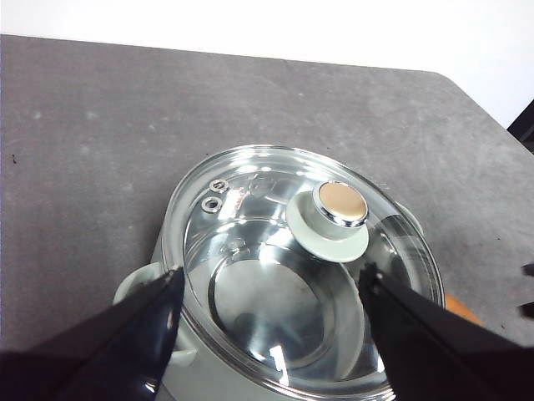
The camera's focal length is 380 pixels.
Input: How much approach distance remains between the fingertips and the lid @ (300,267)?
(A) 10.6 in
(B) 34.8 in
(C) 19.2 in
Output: A
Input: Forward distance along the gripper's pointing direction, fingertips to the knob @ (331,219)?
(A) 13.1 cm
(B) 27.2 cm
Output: A
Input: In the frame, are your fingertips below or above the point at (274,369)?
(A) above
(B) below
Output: A
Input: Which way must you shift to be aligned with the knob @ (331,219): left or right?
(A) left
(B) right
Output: B
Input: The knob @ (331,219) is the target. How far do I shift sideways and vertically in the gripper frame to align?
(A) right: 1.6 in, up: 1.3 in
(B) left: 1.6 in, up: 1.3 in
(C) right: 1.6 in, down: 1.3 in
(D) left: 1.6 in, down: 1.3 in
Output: C
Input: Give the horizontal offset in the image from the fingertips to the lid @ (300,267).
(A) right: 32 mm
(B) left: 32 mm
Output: A
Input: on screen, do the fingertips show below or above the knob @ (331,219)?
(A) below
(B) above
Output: A
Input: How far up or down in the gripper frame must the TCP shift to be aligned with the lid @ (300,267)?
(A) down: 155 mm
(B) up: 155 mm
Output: A
